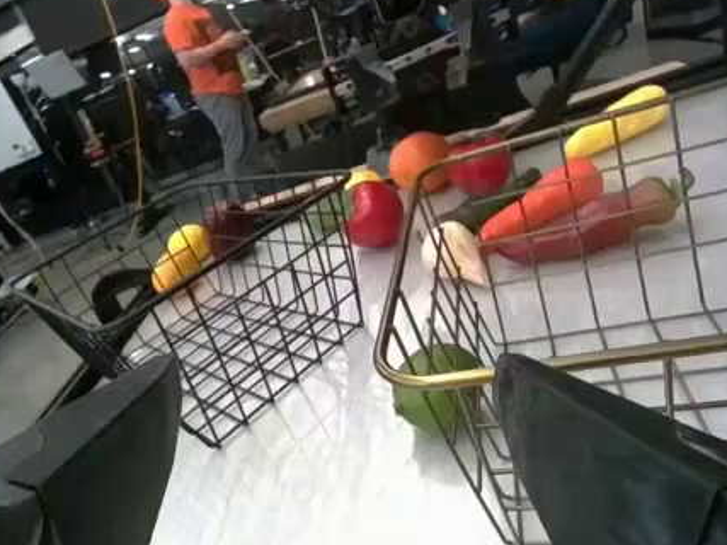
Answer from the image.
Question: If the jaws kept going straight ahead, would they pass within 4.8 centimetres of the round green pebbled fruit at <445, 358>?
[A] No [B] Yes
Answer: [A]

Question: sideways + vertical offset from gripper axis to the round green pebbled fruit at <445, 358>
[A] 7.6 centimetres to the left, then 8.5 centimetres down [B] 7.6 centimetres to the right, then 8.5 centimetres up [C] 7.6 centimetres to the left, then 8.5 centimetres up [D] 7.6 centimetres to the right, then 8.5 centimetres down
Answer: [D]

